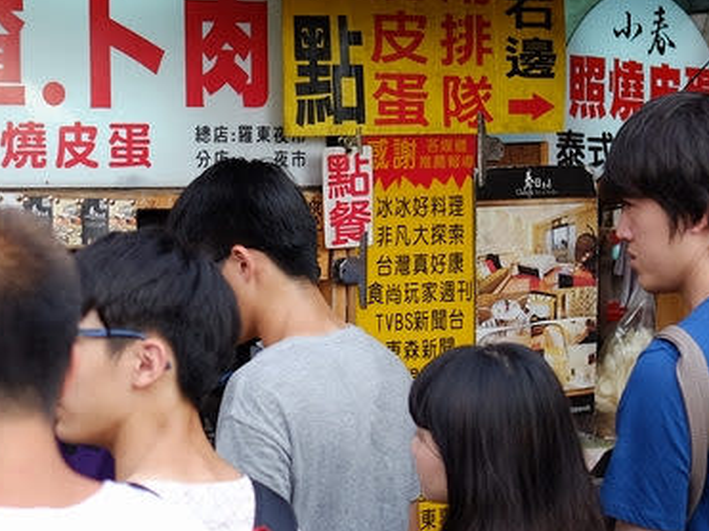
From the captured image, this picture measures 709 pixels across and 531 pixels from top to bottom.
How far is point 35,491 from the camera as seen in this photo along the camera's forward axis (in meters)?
1.67

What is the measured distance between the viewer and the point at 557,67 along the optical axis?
4.79 metres

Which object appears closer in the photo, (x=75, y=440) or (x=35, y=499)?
(x=35, y=499)

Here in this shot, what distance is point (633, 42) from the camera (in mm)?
5315

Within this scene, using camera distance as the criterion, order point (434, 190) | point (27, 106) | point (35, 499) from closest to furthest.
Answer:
1. point (35, 499)
2. point (27, 106)
3. point (434, 190)

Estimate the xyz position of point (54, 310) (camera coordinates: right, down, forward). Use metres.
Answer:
(-0.35, 0.05, 1.72)

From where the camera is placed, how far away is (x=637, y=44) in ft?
17.5

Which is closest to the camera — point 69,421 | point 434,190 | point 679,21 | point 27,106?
point 69,421

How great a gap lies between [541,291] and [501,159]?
454mm

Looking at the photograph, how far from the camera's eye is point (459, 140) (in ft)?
15.2

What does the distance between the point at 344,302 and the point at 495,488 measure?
1935 millimetres

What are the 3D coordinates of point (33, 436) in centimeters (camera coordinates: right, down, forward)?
(-37, 20, 169)

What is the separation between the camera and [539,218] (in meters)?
4.93

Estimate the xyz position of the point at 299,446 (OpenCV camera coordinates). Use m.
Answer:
(-0.11, 0.36, 3.06)

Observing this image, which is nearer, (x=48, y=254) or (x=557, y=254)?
(x=48, y=254)

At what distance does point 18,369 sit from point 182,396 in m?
0.81

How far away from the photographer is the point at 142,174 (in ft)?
13.3

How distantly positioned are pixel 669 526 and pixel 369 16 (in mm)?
2023

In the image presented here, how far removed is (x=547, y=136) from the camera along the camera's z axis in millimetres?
5037

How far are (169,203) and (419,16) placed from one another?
97 cm

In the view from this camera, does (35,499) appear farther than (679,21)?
No

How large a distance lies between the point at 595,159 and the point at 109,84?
6.21 ft

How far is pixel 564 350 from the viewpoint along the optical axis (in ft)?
16.5
